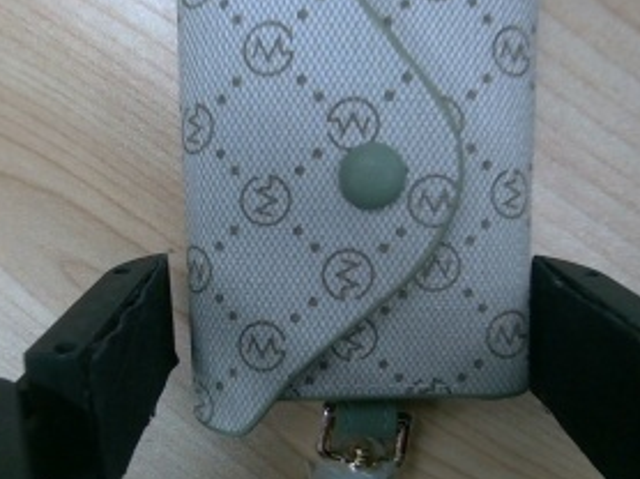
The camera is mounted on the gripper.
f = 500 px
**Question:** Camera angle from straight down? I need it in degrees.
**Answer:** about 4°

